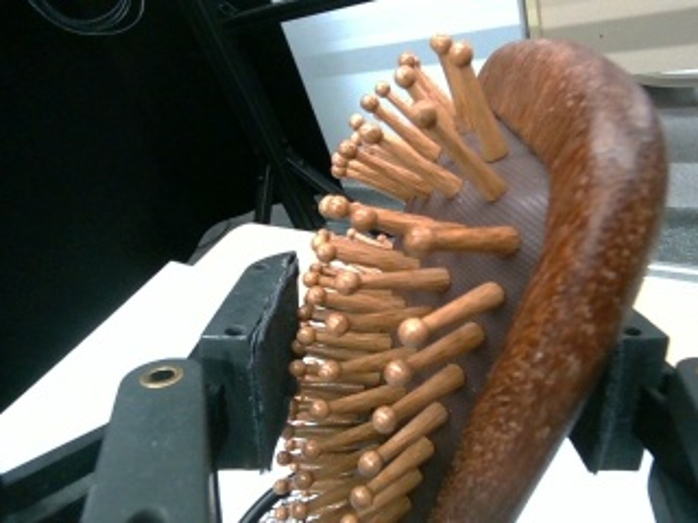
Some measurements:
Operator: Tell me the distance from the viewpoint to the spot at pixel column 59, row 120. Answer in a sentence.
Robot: From where the picture was taken, the spot at pixel column 59, row 120 is about 116.9 centimeters away.
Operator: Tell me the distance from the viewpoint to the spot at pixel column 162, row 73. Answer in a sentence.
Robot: From where the picture was taken, the spot at pixel column 162, row 73 is about 132.6 centimeters away.
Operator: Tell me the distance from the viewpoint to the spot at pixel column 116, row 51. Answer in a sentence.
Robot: From where the picture was taken, the spot at pixel column 116, row 51 is about 123.8 centimeters away.
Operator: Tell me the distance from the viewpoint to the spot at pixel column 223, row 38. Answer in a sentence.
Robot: From where the picture was taken, the spot at pixel column 223, row 38 is about 124.3 centimeters away.
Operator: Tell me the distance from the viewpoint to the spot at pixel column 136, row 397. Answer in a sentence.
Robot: From where the picture was taken, the spot at pixel column 136, row 397 is about 6.8 centimeters away.
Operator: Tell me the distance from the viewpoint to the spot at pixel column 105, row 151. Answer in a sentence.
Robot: From where the picture was taken, the spot at pixel column 105, row 151 is about 126.0 centimeters away.
